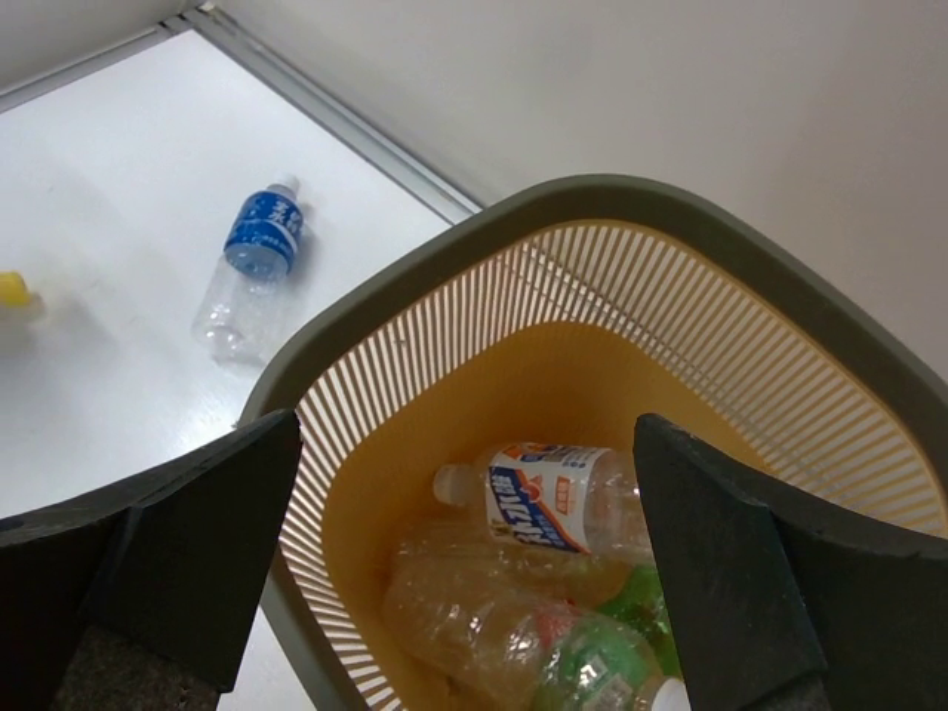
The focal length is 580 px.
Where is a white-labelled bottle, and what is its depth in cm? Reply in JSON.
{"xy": [556, 496], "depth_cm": 36.2}
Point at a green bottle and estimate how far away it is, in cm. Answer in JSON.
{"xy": [645, 605], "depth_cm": 34.9}
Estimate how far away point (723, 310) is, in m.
0.298
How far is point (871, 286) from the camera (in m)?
0.406
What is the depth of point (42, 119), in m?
0.693
